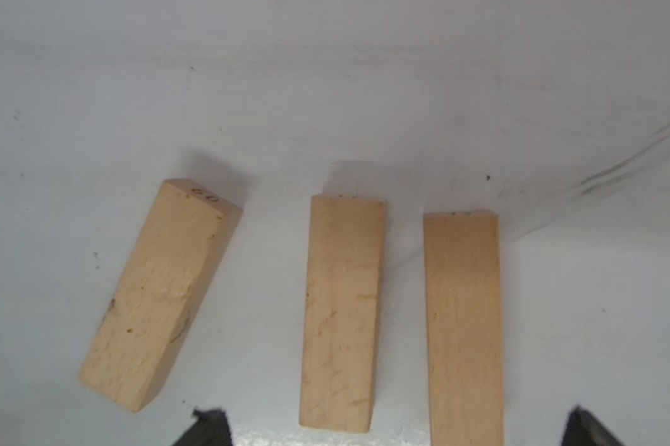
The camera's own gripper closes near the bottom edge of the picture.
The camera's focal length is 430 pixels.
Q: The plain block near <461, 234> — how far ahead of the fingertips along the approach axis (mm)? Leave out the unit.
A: 60
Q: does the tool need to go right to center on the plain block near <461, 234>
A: Yes.
